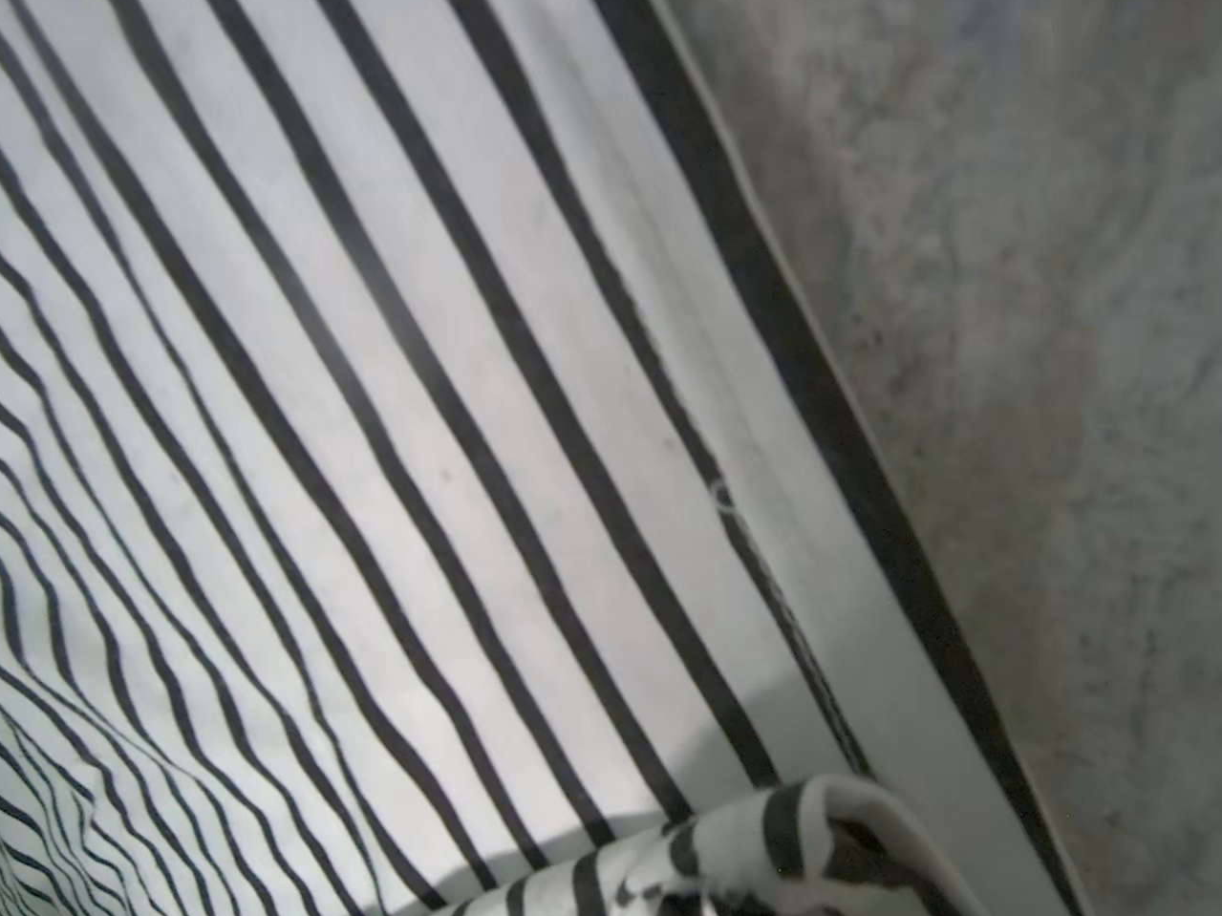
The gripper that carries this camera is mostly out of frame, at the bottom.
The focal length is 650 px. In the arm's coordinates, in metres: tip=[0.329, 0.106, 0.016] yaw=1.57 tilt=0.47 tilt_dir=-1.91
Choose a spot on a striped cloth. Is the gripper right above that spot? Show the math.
Striped cloth: at (343, 545)
Going straight down, the gripper lands at: (728, 856)
Offset right in the picture ≈ -0.077 m
Offset up in the picture ≈ 0.039 m
Picture right, in the arm's axes = (cos(yaw), sin(yaw)) = (cos(1.57), sin(1.57)) = (0.001, 1.000)
Picture up, in the arm's axes = (-sin(yaw), cos(yaw)) = (-1.000, 0.001)
Move = offset right · picture right + offset up · picture up = -0.077 · (0.001, 1.000) + 0.039 · (-1.000, 0.001) = (-0.039, -0.077) m
Goal = tip + move = (0.329, 0.106) + (-0.039, -0.077) = (0.290, 0.029) m
Length of the move = √((-0.039)² + (-0.077)²) = 0.086 m
Lined up (within 0.02 m)? 0.086 ≥ 0.02, so no
